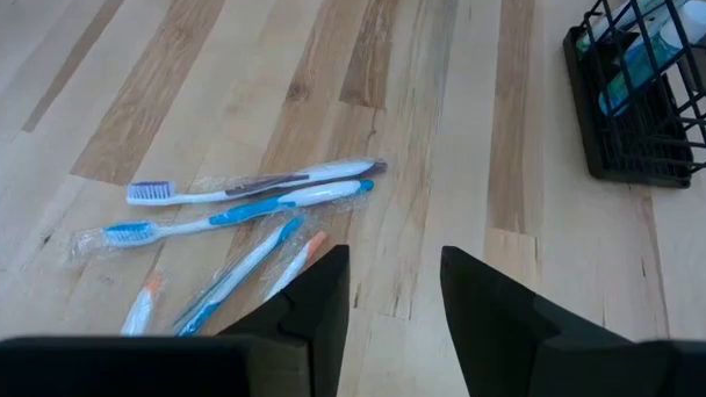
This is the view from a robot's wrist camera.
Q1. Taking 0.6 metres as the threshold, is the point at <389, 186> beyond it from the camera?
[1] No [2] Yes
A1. [1] No

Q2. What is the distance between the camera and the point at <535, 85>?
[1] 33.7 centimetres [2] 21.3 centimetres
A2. [1] 33.7 centimetres

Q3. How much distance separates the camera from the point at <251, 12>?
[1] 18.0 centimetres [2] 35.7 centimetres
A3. [2] 35.7 centimetres

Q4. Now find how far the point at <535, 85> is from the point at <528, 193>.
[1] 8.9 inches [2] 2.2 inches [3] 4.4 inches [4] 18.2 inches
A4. [3] 4.4 inches

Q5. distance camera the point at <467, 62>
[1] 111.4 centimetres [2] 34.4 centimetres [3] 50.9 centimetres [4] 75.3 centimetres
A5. [2] 34.4 centimetres

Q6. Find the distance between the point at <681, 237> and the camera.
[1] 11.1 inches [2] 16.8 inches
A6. [1] 11.1 inches

